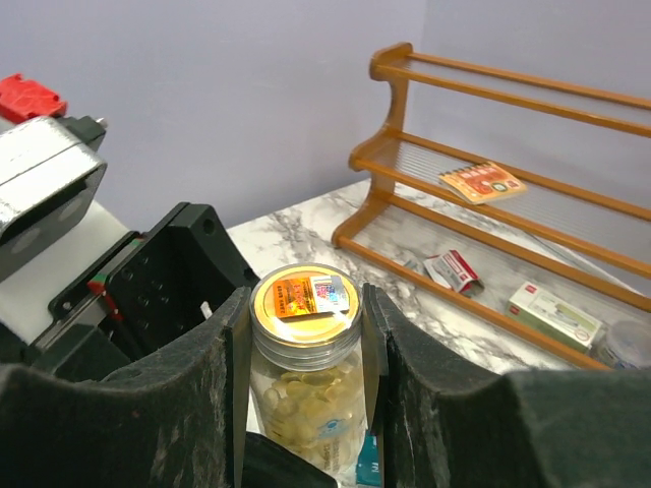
viewer distance to the wooden rack at column 395, row 98:
64.6 centimeters
camera depth of the gold lid at column 303, row 300:
13.9 centimeters
depth to the spot at pixel column 368, row 373:
11.6 centimeters
closer one (the spot at pixel column 599, row 81, the spot at pixel column 348, row 420):
the spot at pixel column 348, row 420
Euclidean the spot at pixel column 311, row 371–the gold lid at column 303, row 300:
2.4 centimeters
